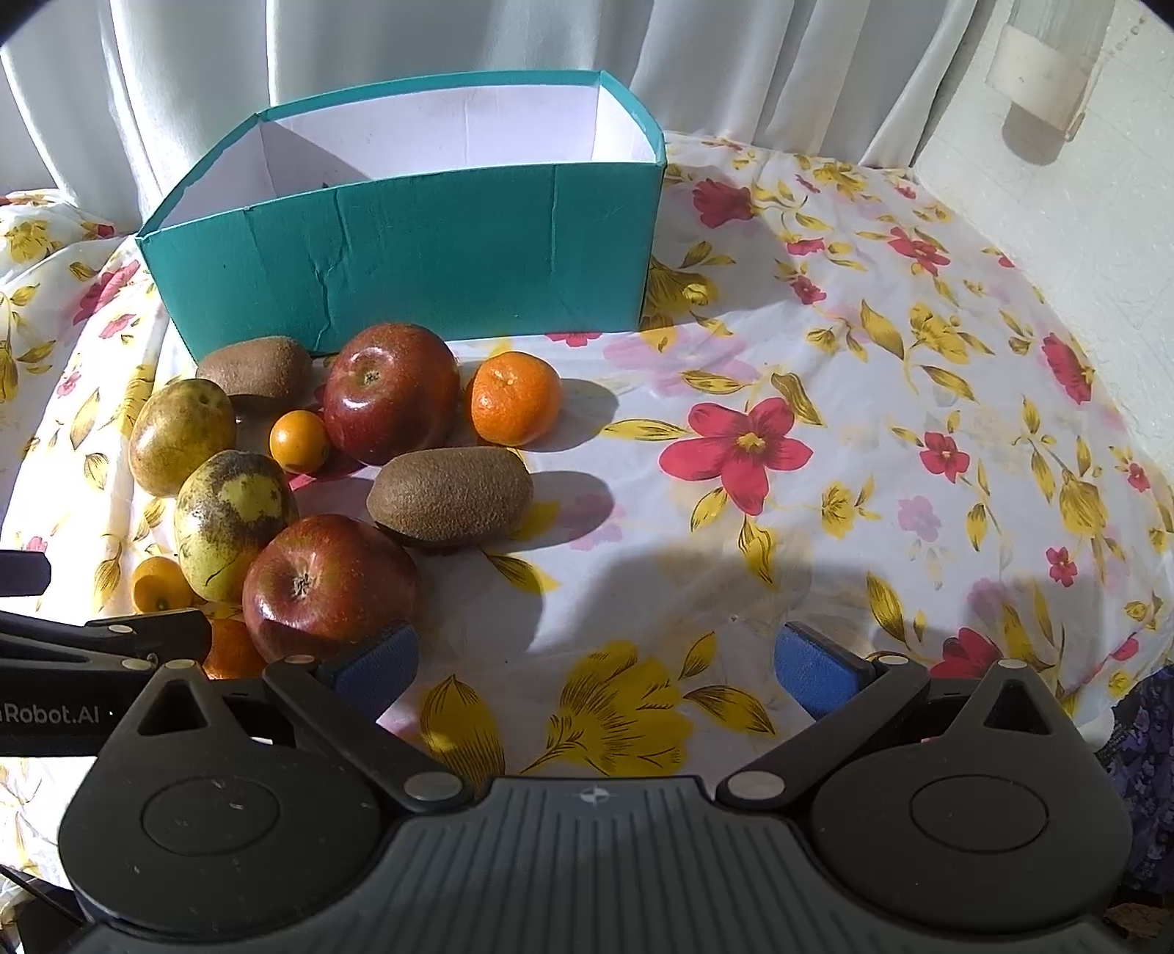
Q1. Does the kiwi located at [442, 498] fit in 9 cm of space side to side? Answer in JSON.
A1. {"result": true}

Q2. Distance of the teal box from the lens in cm? Answer in JSON.
A2. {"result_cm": 22}

